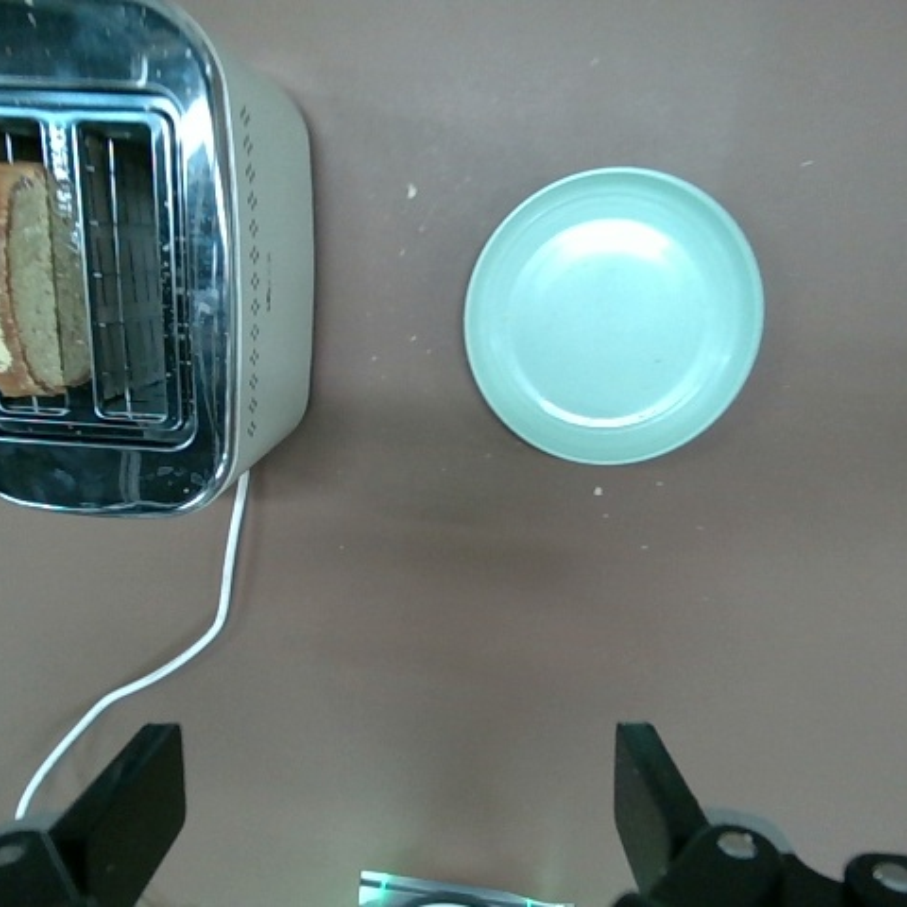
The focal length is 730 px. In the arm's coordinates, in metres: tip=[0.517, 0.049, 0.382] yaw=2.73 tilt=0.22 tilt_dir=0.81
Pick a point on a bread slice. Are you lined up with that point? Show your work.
Bread slice: pixel (33, 339)
Where the gripper would land: (473, 389)
Gap right in the image ≈ -0.188 m
Gap up in the image ≈ 0.068 m
Image right, in the arm's axes = (cos(yaw), sin(yaw)) = (cos(2.73), sin(2.73)) = (-0.916, 0.400)
Image up, in the arm's axes = (-sin(yaw), cos(yaw)) = (-0.400, -0.916)
Move = gap right · image right + gap up · image up = -0.188 · (-0.916, 0.400) + 0.068 · (-0.400, -0.916) = (0.145, -0.137) m
New position = tip + move = (0.517, 0.049) + (0.145, -0.137) = (0.662, -0.088) m
Distance to move = √(0.145² + (-0.137)²) = 0.199 m
Lined up (within 0.02 m)? 0.199 ≥ 0.02, so no
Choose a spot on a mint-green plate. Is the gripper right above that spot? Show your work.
Mint-green plate: pixel (616, 312)
Where the gripper would land: (473, 389)
Gap right in the image ≈ 0.102 m
Gap up in the image ≈ 0.054 m
Image right, in the arm's axes = (cos(yaw), sin(yaw)) = (cos(2.73), sin(2.73)) = (-0.916, 0.400)
Image up, in the arm's axes = (-sin(yaw), cos(yaw)) = (-0.400, -0.916)
Move = gap right · image right + gap up · image up = 0.102 · (-0.916, 0.400) + 0.054 · (-0.400, -0.916) = (-0.115, -0.009) m
New position = tip + move = (0.517, 0.049) + (-0.115, -0.009) = (0.402, 0.040) m
Distance to move = √((-0.115)² + (-0.009)²) = 0.115 m
Lined up (within 0.02 m)? 0.115 ≥ 0.02, so no
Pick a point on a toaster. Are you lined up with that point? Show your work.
Toaster: pixel (171, 150)
Where the gripper would land: (473, 389)
Gap right in the image ≈ -0.127 m
Gap up in the image ≈ 0.149 m
Image right, in the arm's axes = (cos(yaw), sin(yaw)) = (cos(2.73), sin(2.73)) = (-0.916, 0.400)
Image up, in the arm's axes = (-sin(yaw), cos(yaw)) = (-0.400, -0.916)
Move = gap right · image right + gap up · image up = -0.127 · (-0.916, 0.400) + 0.149 · (-0.400, -0.916) = (0.057, -0.187) m
New position = tip + move = (0.517, 0.049) + (0.057, -0.187) = (0.574, -0.138) m
Distance to move = √(0.057² + (-0.187)²) = 0.195 m
Lined up (within 0.02 m)? 0.195 ≥ 0.02, so no
